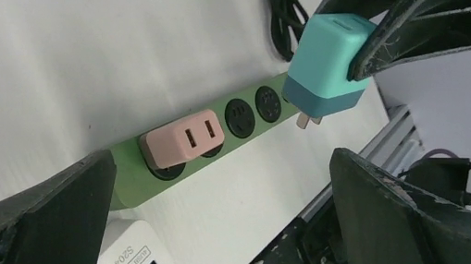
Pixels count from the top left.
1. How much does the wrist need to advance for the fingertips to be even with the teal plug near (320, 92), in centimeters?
4.3 centimeters.
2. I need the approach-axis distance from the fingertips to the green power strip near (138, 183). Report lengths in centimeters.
5.6 centimeters.
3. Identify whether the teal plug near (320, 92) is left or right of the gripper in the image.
Right.
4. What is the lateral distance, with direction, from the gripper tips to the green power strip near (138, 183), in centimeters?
6.0 centimeters to the left.
